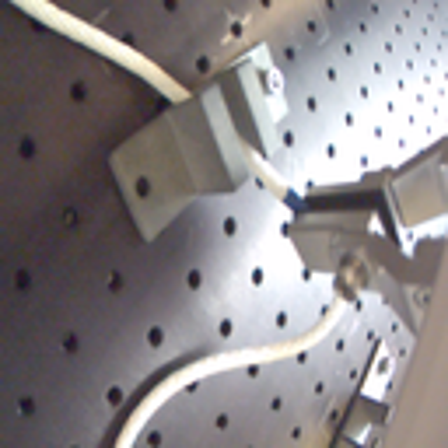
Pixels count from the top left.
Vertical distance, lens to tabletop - 0.13 m
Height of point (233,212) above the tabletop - 0.00 m
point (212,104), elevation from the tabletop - 0.03 m
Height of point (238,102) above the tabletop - 0.02 m
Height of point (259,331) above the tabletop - 0.00 m
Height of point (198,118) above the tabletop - 0.02 m
